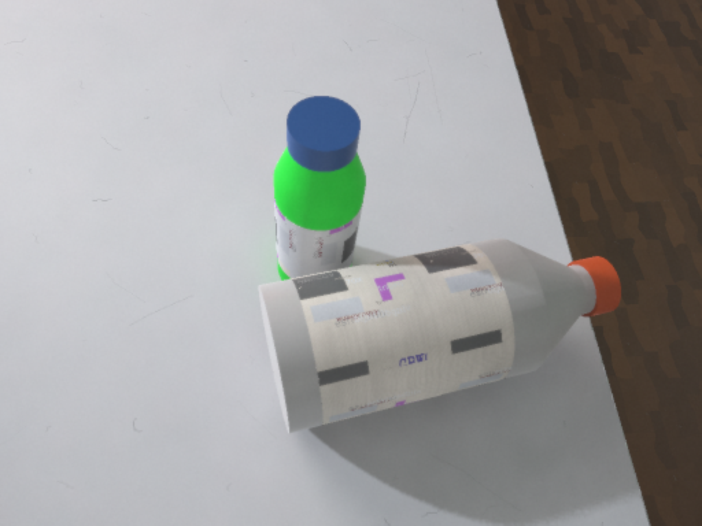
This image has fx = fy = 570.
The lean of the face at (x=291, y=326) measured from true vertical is 89°.
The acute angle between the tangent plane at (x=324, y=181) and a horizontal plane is 70°.
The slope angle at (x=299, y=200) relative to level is 71°.
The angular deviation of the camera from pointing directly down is 30°.
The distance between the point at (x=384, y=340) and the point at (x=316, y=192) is 7 centimeters.
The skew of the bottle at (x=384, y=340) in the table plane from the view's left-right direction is 15°.
